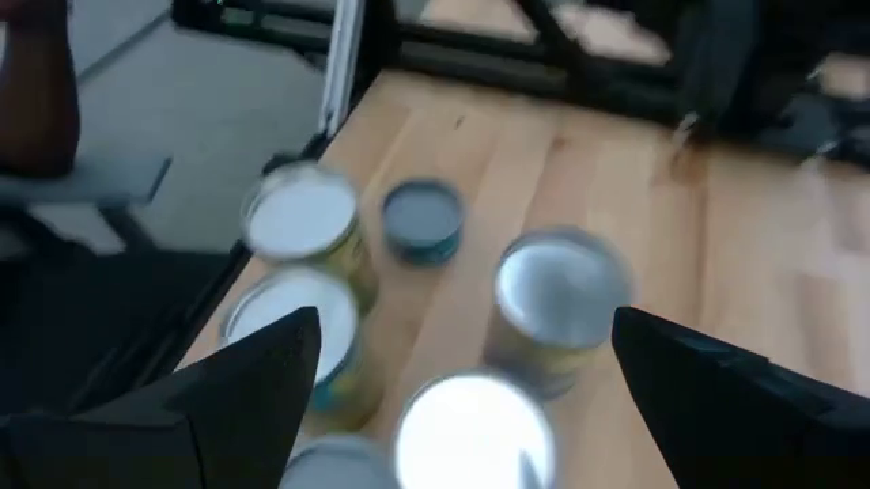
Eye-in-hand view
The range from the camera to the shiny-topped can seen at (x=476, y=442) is 18 cm.
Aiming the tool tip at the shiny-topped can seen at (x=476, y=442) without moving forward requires 1 cm right and 8 cm down.
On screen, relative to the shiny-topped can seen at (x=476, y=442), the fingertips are higher.
